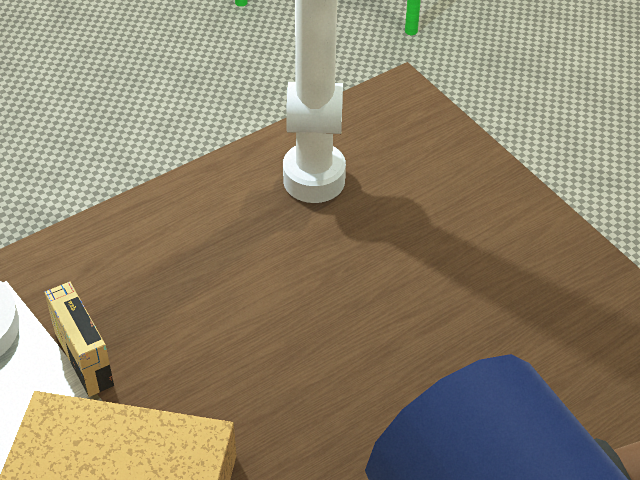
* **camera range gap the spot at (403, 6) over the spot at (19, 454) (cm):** 156.0
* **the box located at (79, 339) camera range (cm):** 111.3
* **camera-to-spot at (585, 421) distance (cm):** 114.1
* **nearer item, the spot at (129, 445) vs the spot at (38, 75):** spot at (129, 445)
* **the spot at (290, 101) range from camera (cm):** 123.6
